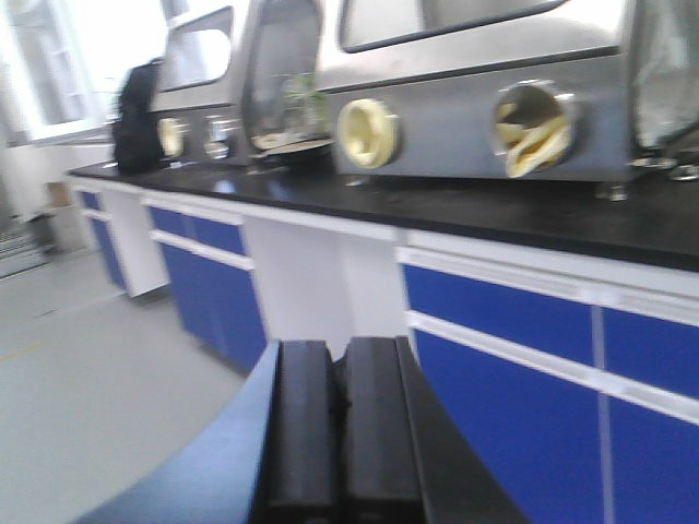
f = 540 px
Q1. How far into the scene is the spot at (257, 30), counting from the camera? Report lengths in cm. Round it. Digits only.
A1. 164

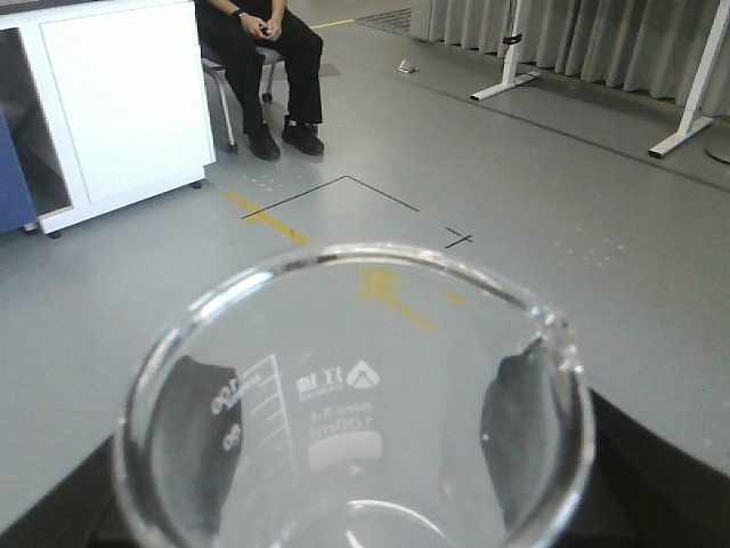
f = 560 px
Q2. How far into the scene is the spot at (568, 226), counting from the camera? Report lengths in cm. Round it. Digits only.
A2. 216

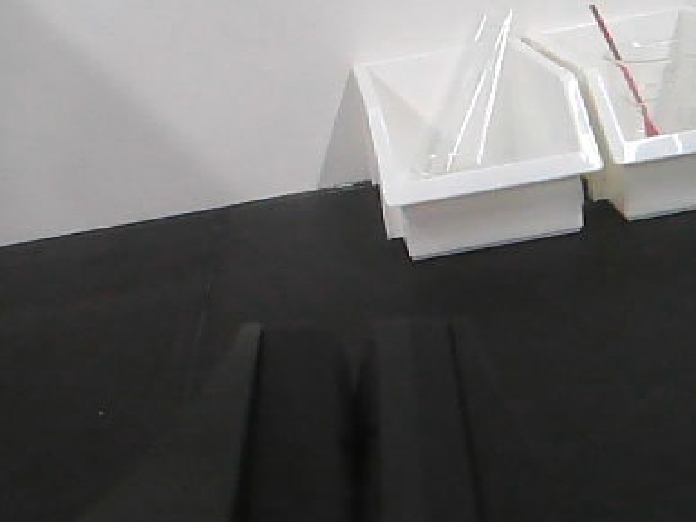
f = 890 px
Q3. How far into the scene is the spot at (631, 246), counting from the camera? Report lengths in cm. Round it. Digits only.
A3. 62

